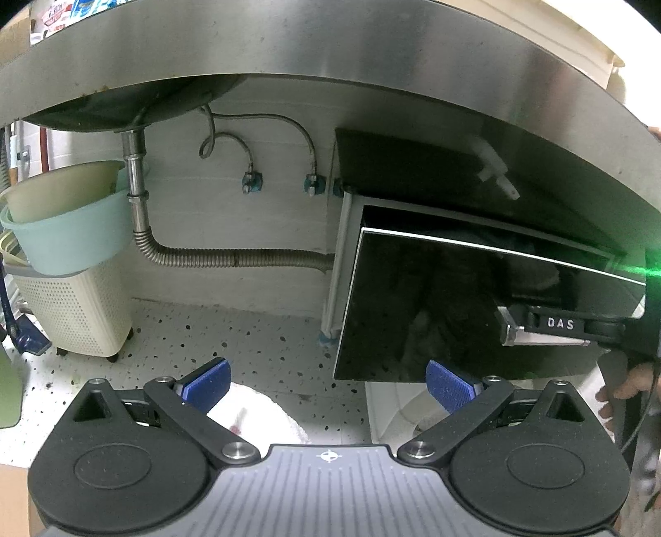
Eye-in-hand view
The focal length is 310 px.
What is the distance between the spot at pixel <357, 305> and the perforated basket near <74, 314>, measured point to point, in cm? No need to be exact. Format: JSON
Answer: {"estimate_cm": 70}
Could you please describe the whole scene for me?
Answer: The photo looks at the space beneath a metal countertop with a sink, where a corrugated drain pipe and two flexible hoses run along a pale wall. On the left, basins are stacked on a perforated basket standing on a speckled floor, and on the right there is a glossy dark appliance or cabinet front with a handle. A gripper with blue-padded fingers is at the bottom, and part of a person's hand and another dark device show at the right edge.
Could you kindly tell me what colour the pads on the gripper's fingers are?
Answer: Dark blue
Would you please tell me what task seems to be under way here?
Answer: It looks as though the glossy front under the counter is being opened or closed by its handle.
